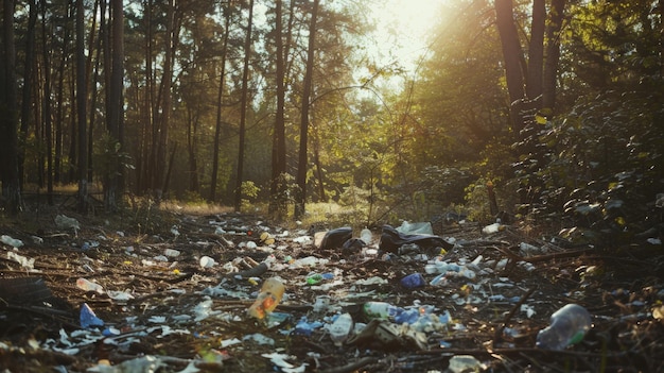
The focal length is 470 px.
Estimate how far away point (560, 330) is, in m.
2.46
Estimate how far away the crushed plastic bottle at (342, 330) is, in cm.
294.7
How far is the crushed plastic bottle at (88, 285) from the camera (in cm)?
386.4
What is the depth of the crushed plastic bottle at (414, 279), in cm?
422.3
